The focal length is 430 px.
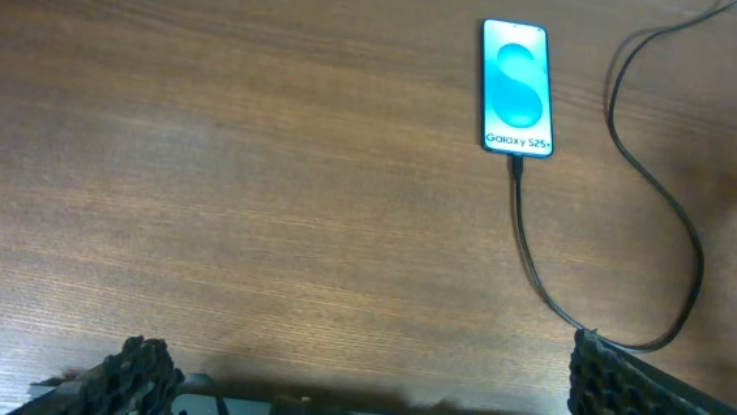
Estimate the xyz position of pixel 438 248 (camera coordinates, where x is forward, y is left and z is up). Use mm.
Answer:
(393, -65, -38)

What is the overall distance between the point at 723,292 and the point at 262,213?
46.7 cm

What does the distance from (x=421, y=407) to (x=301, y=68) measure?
334 mm

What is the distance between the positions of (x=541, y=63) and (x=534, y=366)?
314 millimetres

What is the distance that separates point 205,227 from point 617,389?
0.346 m

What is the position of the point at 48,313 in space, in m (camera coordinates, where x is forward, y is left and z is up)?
(0.334, 0.252, -0.084)

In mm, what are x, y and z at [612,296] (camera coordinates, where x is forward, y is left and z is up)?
(404, -237, -87)

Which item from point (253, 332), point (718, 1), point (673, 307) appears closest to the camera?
point (253, 332)

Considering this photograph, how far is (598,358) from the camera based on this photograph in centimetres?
8.6

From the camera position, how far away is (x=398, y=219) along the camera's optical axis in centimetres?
39.5

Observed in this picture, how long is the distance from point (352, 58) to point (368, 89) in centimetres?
3.8

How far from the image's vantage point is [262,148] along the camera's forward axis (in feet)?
1.297

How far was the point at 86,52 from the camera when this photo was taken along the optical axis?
39.6cm

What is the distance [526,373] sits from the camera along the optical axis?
0.373 metres

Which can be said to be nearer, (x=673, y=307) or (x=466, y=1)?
(x=673, y=307)

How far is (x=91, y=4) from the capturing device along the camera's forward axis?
1.347 feet

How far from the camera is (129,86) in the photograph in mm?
393

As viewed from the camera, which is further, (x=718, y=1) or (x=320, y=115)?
(x=718, y=1)

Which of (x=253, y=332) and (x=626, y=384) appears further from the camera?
(x=253, y=332)

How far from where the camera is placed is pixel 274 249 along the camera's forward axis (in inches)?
14.64

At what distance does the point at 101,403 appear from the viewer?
72mm

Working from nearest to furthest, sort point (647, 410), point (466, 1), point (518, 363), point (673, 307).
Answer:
1. point (647, 410)
2. point (518, 363)
3. point (673, 307)
4. point (466, 1)

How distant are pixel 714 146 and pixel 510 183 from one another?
0.853 ft
